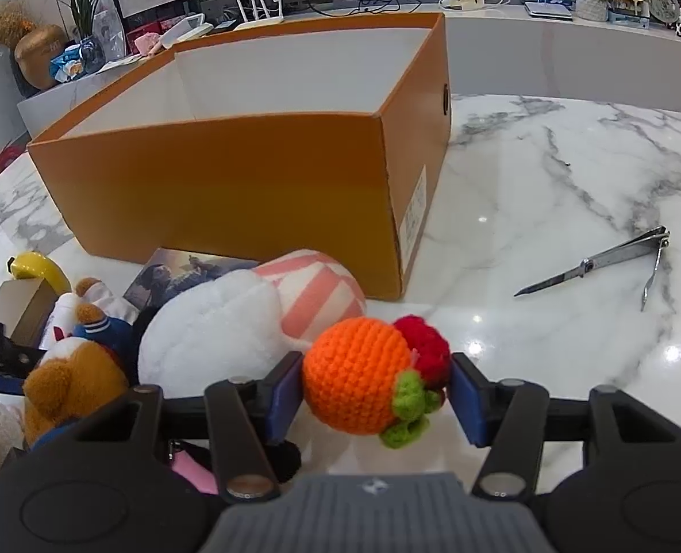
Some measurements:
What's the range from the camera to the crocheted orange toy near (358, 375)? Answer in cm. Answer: 11.9
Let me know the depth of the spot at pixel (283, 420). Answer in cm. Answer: 10.7
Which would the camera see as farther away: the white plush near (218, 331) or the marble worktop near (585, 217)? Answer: marble worktop
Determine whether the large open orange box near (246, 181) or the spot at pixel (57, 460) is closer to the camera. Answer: spot at pixel (57, 460)
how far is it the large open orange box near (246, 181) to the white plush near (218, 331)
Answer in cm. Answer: 8.7
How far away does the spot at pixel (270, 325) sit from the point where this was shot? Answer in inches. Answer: 6.7
